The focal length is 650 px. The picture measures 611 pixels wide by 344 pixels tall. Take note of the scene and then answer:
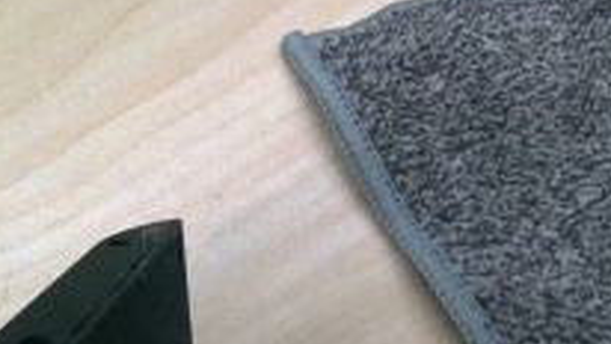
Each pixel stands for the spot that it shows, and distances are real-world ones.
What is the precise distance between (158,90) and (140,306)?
8.0 cm

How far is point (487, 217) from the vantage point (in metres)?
0.136

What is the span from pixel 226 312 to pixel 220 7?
7.6cm

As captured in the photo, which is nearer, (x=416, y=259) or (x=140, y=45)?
(x=416, y=259)

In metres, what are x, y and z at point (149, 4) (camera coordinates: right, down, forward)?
(-0.037, -0.040, 0.164)

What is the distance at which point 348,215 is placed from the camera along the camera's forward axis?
5.40 inches

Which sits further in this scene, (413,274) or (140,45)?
(140,45)

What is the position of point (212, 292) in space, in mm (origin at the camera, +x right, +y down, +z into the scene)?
(-18, 24, 131)

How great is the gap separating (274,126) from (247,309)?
0.042 metres

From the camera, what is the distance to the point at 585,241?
13.2 cm

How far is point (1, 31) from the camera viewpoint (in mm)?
162

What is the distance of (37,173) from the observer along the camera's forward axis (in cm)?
14.5

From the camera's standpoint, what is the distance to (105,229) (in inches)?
5.44

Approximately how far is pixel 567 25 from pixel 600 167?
40mm

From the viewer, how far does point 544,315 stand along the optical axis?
124mm

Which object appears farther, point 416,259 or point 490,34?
point 490,34

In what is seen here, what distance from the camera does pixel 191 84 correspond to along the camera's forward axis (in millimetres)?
153

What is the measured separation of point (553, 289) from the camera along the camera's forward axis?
12.7 centimetres

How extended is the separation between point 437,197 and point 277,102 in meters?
0.042

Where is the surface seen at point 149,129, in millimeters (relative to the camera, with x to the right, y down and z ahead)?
(-34, -9, 149)

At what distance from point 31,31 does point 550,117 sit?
0.403ft
